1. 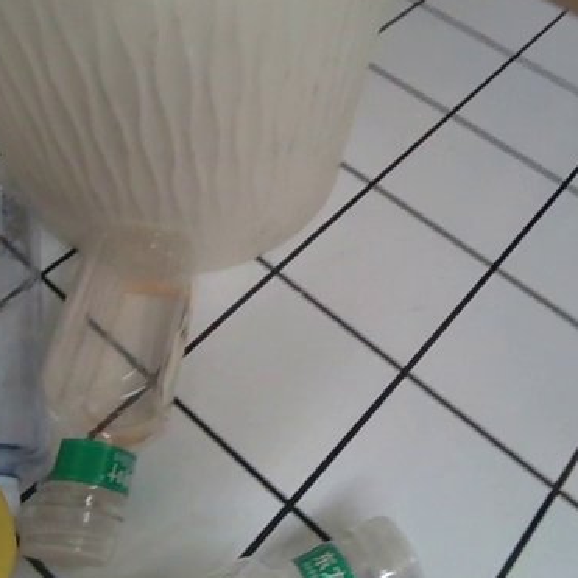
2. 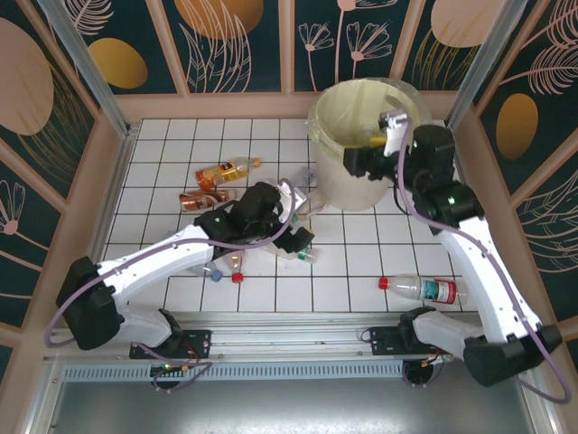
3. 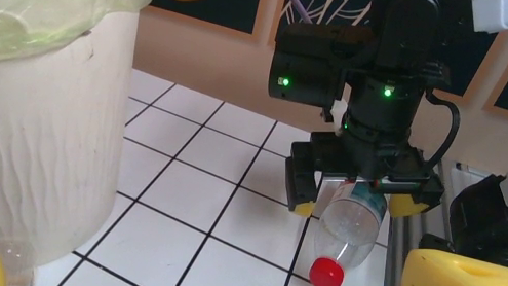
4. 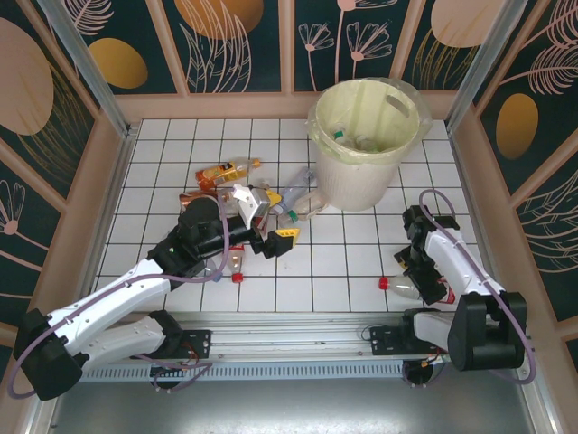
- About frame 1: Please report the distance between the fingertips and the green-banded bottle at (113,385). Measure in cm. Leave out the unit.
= 26.3
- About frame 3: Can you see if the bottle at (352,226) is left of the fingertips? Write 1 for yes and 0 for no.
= 0
